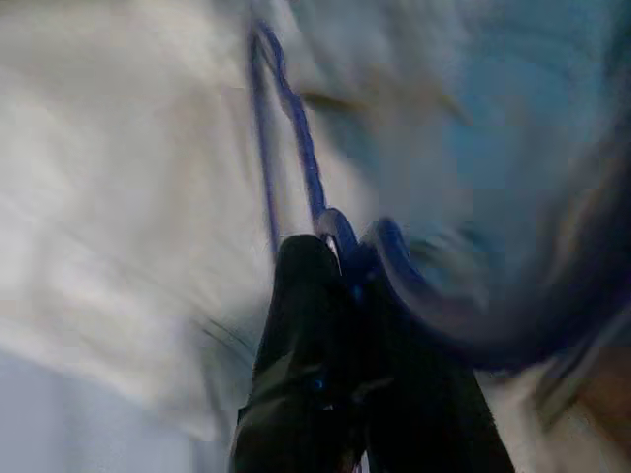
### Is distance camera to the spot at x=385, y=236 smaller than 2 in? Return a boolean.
False

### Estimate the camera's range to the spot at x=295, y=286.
About 2.9 in.

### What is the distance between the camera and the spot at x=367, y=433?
About 2.5 in.

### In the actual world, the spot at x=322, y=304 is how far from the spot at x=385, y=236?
About 0.7 in.

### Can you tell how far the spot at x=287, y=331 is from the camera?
About 2.6 in.

